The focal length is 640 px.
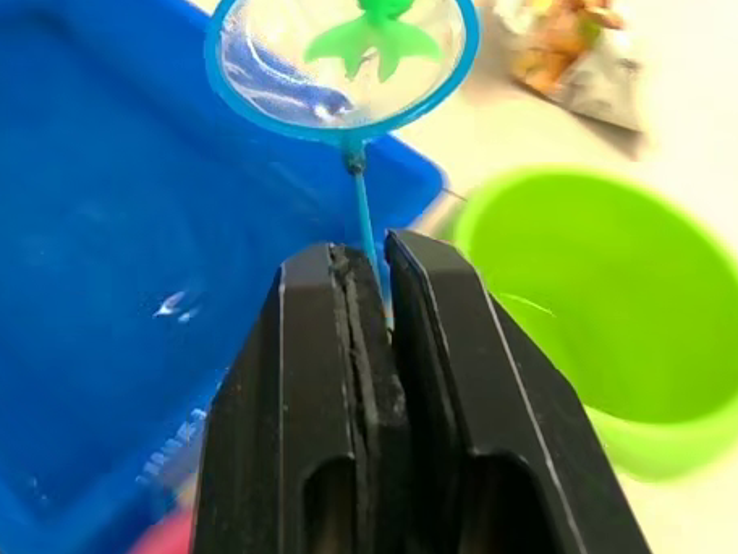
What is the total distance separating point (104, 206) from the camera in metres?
0.290

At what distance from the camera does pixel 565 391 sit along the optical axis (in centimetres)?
6.5

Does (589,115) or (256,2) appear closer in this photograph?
(256,2)

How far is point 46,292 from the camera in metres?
0.258

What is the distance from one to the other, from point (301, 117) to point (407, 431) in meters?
0.119

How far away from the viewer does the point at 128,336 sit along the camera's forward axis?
0.839 ft

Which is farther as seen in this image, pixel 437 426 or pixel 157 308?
pixel 157 308

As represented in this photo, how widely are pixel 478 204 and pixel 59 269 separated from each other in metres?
0.179

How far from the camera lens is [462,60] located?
16.6 cm

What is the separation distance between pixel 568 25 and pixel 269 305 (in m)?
0.381

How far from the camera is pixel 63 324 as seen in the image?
252 millimetres

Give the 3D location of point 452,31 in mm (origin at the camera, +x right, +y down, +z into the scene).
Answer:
(23, -67, 171)

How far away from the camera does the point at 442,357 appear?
2.53 inches

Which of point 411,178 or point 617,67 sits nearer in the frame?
point 411,178

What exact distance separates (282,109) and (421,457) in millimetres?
121

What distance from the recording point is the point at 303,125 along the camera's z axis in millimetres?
163

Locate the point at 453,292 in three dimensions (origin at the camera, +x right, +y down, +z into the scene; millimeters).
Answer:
(9, 2, 72)
